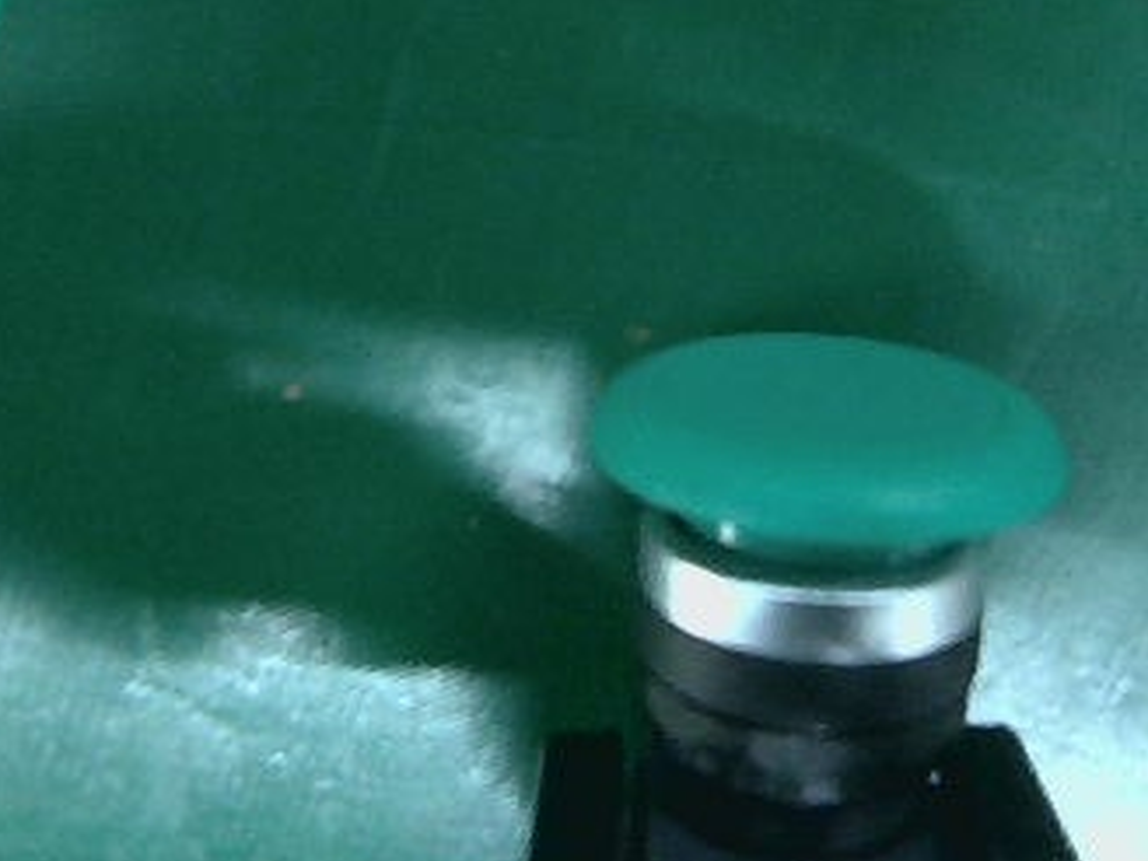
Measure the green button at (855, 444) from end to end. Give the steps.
Actual span ≈ 3.9 cm
Opposite edges: (593, 444), (1058, 444)
Span in pixels = 1058 − 593 = 465 px
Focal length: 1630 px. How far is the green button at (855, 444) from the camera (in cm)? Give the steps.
Depth = focal length × actual span ÷ span in pixels = 1630 × 3.9 ÷ 465 = 13.7 cm
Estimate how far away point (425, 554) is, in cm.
14.6
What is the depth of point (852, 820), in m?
0.133
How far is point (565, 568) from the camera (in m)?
0.148
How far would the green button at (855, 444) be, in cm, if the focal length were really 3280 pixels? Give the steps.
Depth = focal length × actual span ÷ span in pixels = 3280 × 3.9 ÷ 465 = 27.5 cm
